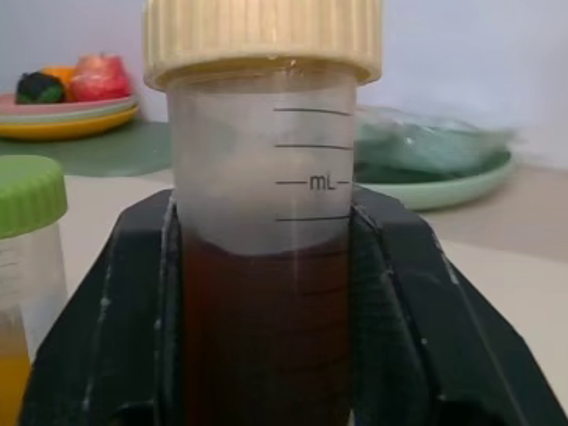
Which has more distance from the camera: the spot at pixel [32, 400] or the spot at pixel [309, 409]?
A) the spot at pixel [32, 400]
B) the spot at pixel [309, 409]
B) the spot at pixel [309, 409]
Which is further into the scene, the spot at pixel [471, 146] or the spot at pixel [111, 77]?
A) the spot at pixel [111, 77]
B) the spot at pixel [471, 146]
A) the spot at pixel [111, 77]
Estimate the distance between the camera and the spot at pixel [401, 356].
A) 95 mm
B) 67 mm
B) 67 mm
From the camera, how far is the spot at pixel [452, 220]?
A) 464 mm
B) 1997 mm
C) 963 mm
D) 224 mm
A) 464 mm
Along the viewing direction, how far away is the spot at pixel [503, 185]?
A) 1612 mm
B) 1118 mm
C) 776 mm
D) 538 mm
D) 538 mm
